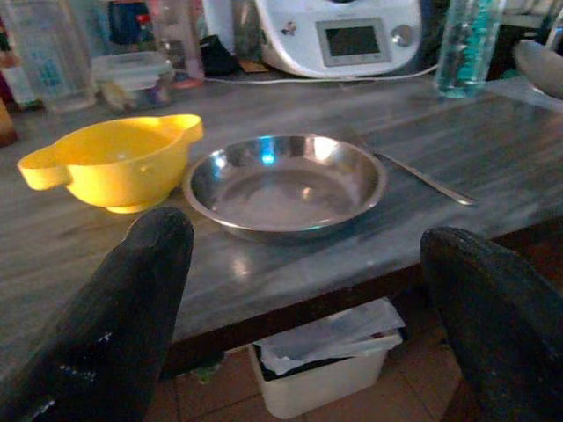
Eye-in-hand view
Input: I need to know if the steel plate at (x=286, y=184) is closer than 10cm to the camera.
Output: no
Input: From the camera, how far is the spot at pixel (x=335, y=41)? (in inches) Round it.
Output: Depth: 23in.
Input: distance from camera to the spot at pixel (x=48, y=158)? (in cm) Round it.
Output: I'd estimate 28cm.
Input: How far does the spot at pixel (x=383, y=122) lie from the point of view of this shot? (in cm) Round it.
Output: 45cm.
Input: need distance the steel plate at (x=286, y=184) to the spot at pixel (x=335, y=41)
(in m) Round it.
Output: Around 0.39m, point to point.
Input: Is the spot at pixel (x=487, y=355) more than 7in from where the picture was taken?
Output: no
